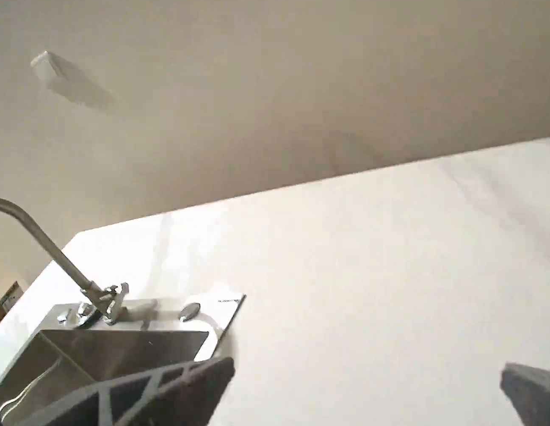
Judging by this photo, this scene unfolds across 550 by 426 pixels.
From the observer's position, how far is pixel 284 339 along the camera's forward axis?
49.3 centimetres

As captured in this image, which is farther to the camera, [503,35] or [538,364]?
[503,35]

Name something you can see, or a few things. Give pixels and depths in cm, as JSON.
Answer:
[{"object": "steel sink", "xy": [108, 354], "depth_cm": 65.7}, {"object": "curved faucet", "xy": [47, 243], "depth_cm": 65.2}]

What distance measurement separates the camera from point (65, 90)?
1.12 metres

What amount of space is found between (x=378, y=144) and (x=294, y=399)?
646mm

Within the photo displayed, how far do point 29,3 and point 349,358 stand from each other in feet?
3.54

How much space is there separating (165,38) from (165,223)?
1.304 feet

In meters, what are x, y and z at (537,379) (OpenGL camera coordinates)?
(0.059, -0.038, -0.080)

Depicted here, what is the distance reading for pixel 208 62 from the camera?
93.1 cm

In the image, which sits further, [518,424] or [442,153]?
[442,153]

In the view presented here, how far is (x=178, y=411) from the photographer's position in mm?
91

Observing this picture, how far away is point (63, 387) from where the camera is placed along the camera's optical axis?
64.5 cm

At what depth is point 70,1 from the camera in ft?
3.09

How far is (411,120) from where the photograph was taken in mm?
852

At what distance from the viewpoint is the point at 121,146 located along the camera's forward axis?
117.3cm

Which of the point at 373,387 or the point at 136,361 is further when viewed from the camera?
the point at 136,361

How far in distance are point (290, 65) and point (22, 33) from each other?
698 millimetres

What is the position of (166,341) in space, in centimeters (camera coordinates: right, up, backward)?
(-16.0, -18.2, -60.3)
